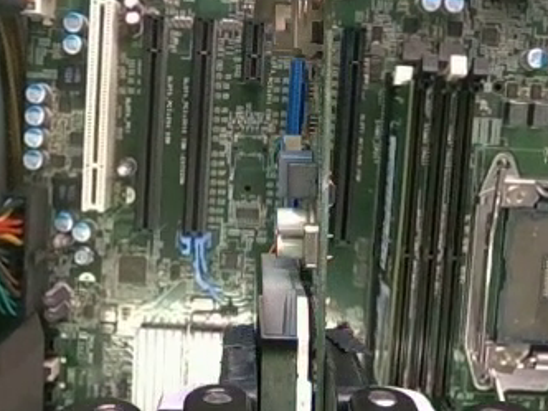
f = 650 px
- Tell me the distance between the camera and the spot at pixel (33, 269).
- 0.260 metres.
- Range to the spot at pixel (152, 393)?
- 0.283 metres.
- quick q: the spot at pixel (425, 238) under 0.4 metres from the cam? Answer yes or no.
- Yes.
